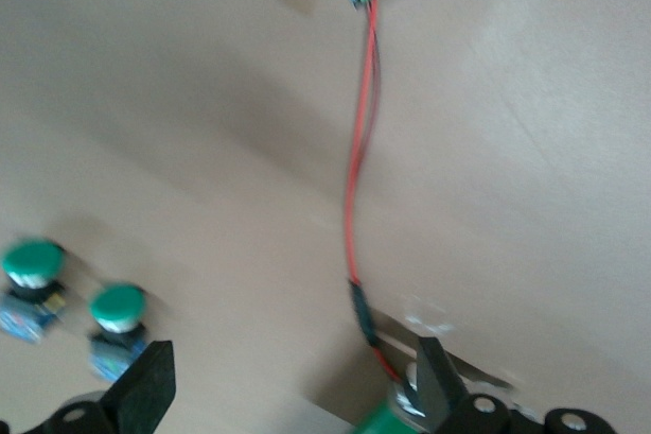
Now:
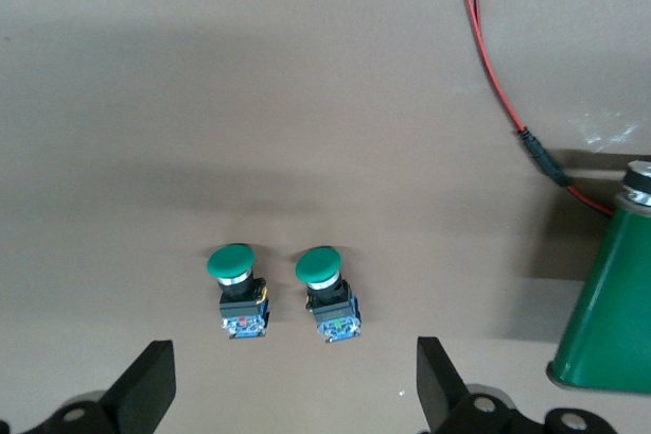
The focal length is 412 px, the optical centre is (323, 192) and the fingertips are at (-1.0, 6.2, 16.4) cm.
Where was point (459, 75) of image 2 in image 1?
[321, 210]
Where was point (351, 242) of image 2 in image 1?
[165, 295]
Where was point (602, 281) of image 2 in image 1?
out of view
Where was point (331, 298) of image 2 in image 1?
[114, 340]
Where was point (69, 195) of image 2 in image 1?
out of view
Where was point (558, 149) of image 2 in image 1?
[379, 311]
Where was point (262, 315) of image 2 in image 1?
[41, 325]
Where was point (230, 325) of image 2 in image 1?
[5, 319]
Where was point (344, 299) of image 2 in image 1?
[126, 347]
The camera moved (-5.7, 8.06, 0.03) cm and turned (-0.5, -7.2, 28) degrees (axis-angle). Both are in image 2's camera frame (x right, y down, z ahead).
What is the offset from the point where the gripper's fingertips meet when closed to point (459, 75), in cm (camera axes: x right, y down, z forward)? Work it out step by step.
In image 1: (321, 210)
Lens distortion: small
With the camera's turn undone = (321, 210) rotated by (0.5, 7.2, -28) degrees = (379, 193)
Parallax in y = 193 − 75 = 118 px
Pixels from centre = 193 − 192 = 1 px
Depth = (focal length × move down − pixels from centre × move ahead) ÷ parallax = (412 × 8.06 − 1 × 0.03) ÷ 118 = (3320.72 − 0.03) ÷ 118 = 3320.69 ÷ 118 = 28.1 cm
Right of the camera = (x − centre x) × depth ÷ focal length = (459 − 323) × 28.1 ÷ 412 = 9.3 cm
Down from the camera = (y − centre y) × depth ÷ focal length = (75 − 192) × 28.1 ÷ 412 = -8.0 cm
From the fingertips = (right, down, depth) − fingertips = (9.3, -8.0, 28.1) − (-1.0, 6.2, 16.4) = (10.3, -14.2, 11.7) cm
If I closed now, would that point be between the fingertips? no
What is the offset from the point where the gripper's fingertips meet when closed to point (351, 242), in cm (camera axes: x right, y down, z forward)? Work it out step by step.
In image 1: (165, 295)
Lens distortion: small
With the camera's turn undone = (165, 295) rotated by (0.5, 7.2, -28) degrees = (283, 336)
Parallax in y = 336 − 242 = 94 px
Pixels from centre = 336 − 192 = 144 px
Depth = (focal length × move down − pixels from centre × move ahead) ÷ parallax = (412 × 8.06 − 144 × 0.03) ÷ 94 = (3320.72 − 4.32) ÷ 94 = 3316.4 ÷ 94 = 35.3 cm
Right of the camera = (x − centre x) × depth ÷ focal length = (351 − 323) × 35.3 ÷ 412 = 2.4 cm
Down from the camera = (y − centre y) × depth ÷ focal length = (242 − 192) × 35.3 ÷ 412 = 4.3 cm
From the fingertips = (right, down, depth) − fingertips = (2.4, 4.3, 35.3) − (-1.0, 6.2, 16.4) = (3.4, -1.9, 18.9) cm
If I closed now, would that point be between the fingertips? no
